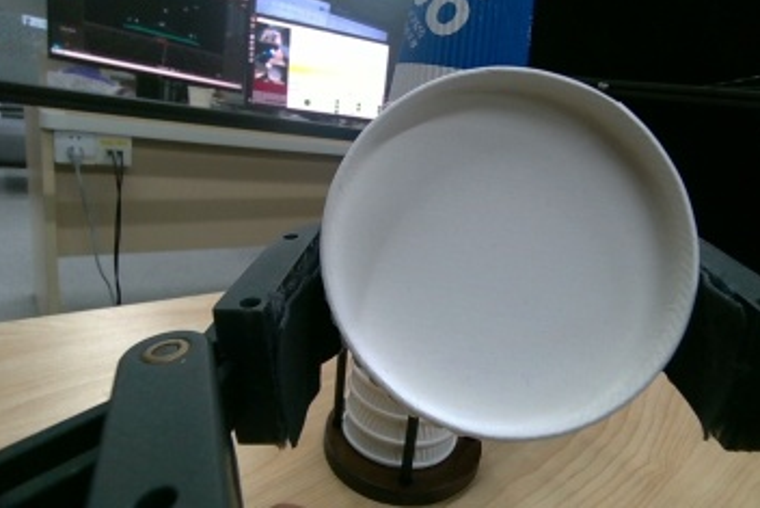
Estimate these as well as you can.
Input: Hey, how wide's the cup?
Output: It measures about 6.3 cm.
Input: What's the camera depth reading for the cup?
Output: Roughly 8.4 cm from the viewpoint.
